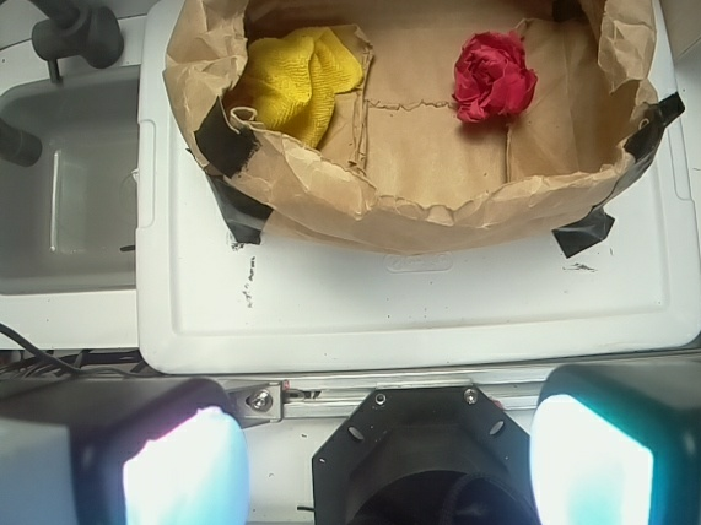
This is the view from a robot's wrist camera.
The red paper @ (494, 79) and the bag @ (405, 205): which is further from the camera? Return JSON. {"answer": "red paper"}
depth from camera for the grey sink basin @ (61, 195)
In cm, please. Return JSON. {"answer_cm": 32.5}
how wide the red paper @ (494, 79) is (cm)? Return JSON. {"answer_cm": 4.9}
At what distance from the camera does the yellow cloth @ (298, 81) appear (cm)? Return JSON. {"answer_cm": 25.5}
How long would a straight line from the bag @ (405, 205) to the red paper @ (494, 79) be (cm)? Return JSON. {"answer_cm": 14.8}
